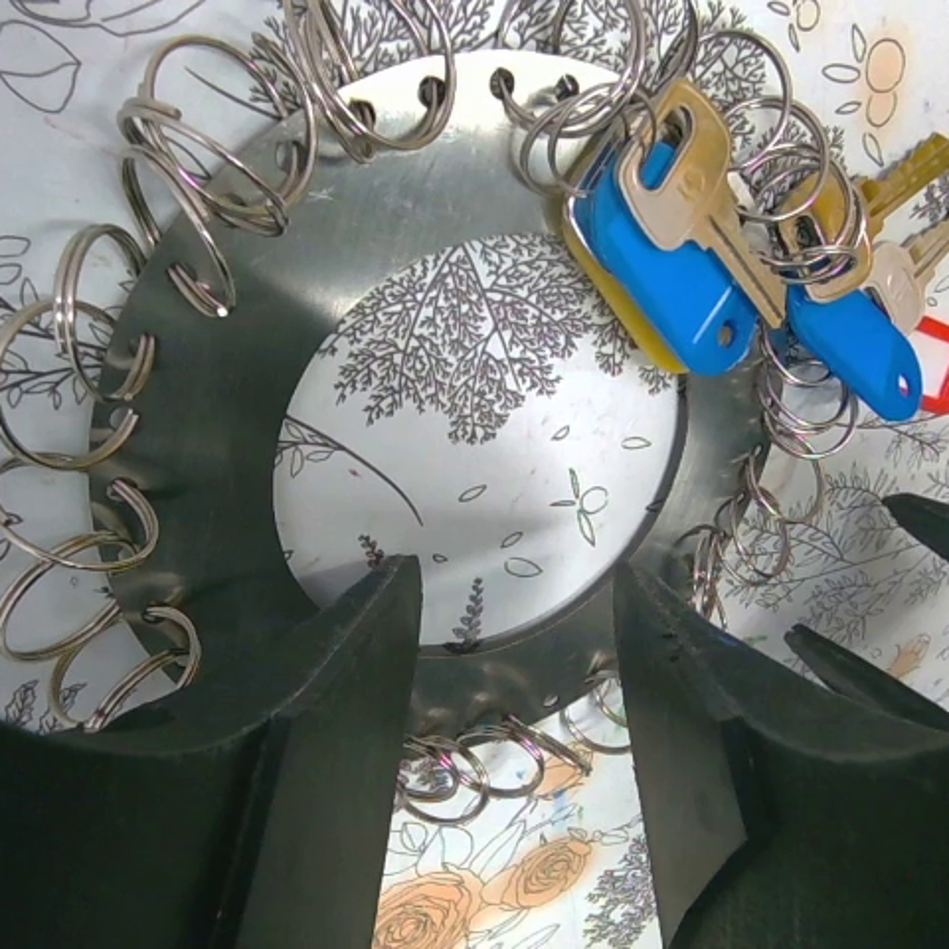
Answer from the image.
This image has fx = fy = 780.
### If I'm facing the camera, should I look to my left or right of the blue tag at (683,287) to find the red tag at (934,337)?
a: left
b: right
a

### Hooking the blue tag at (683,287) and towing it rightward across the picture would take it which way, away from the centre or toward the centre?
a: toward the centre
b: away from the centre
b

